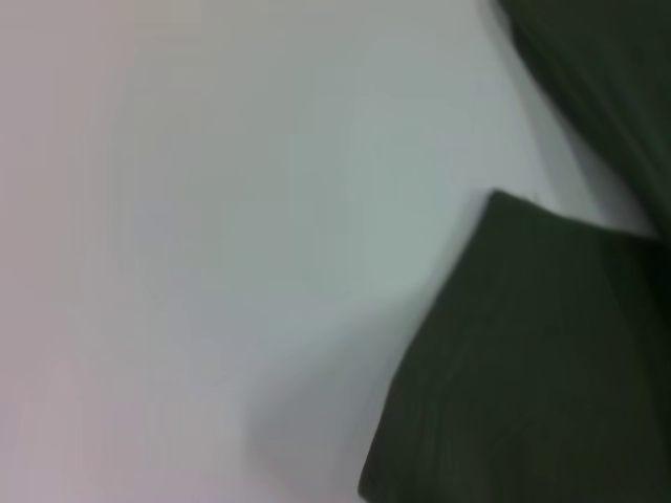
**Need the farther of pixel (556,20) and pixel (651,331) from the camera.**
Pixel (556,20).

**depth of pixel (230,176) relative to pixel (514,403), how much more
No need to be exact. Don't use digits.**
Thirty-seven millimetres.

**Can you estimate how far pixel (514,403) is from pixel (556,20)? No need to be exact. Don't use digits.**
One hundred eighty-seven millimetres.

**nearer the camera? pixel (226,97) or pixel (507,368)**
Pixel (507,368).

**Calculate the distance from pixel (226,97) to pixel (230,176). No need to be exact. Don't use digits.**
Forty-one millimetres.

